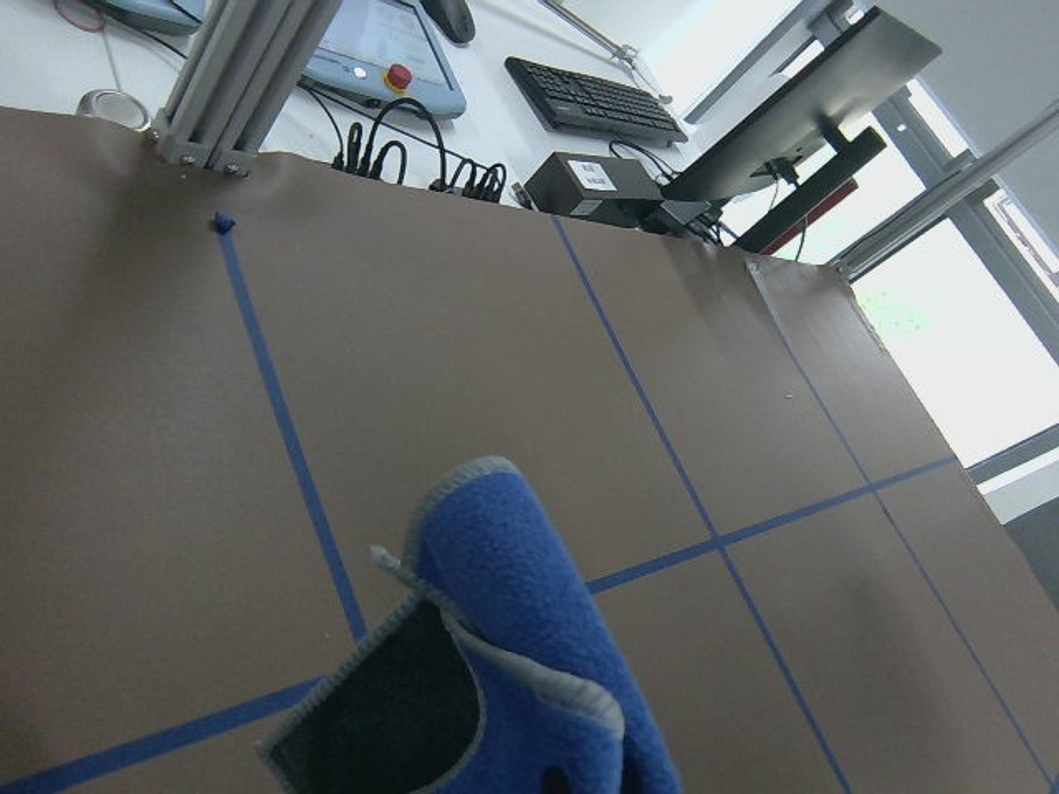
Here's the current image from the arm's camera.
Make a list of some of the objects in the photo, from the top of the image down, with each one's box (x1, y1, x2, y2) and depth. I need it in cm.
computer monitor: [662, 8, 942, 202], 96.6 cm
black keyboard: [505, 56, 687, 144], 126.3 cm
red emergency stop button: [384, 63, 412, 93], 92.4 cm
black box: [525, 152, 664, 227], 110.9 cm

